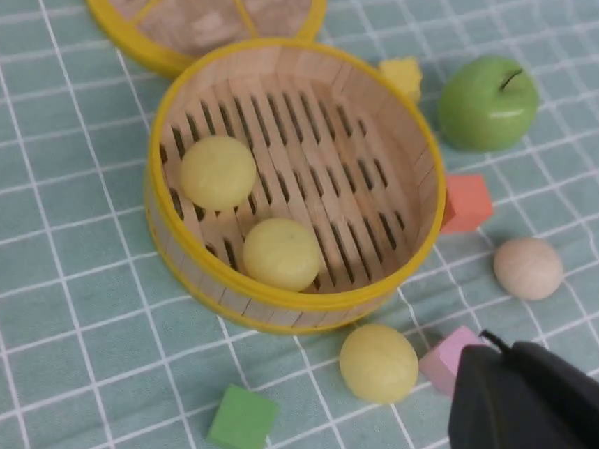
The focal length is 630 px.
(1) More than 1000 millimetres between the camera and the surface at (189, 146)?
(A) Yes (B) No
Solution: B
(2) Depth of the surface at (94, 224) from the viewer?
(A) 319 millimetres (B) 663 millimetres (C) 460 millimetres
Solution: C
(3) Is the surface at (7, 127) nearer than 300 millimetres to the camera or not?
(A) Yes (B) No
Solution: B
(4) which of the surface at (146, 106) and the surface at (157, 309) does the camera see from farther away
(A) the surface at (146, 106) (B) the surface at (157, 309)
Solution: A
(5) Distance of the surface at (97, 444) from the lens?
(A) 131 millimetres (B) 389 millimetres (C) 226 millimetres
Solution: B
